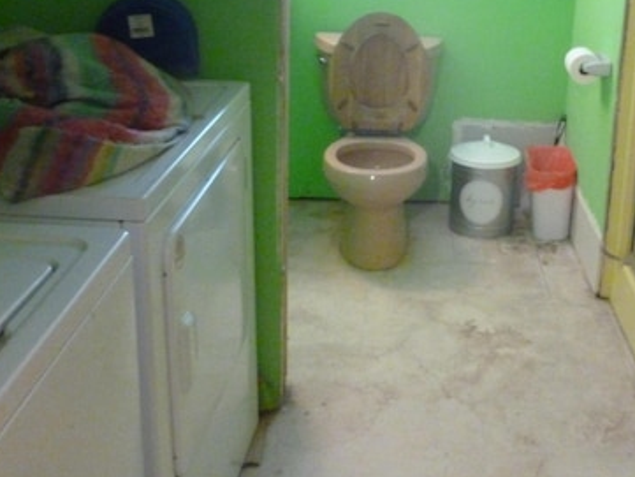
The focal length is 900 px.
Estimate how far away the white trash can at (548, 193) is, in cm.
346.9
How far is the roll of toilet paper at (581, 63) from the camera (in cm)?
309.8
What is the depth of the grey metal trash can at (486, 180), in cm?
347.9
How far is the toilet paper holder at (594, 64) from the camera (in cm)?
301.4
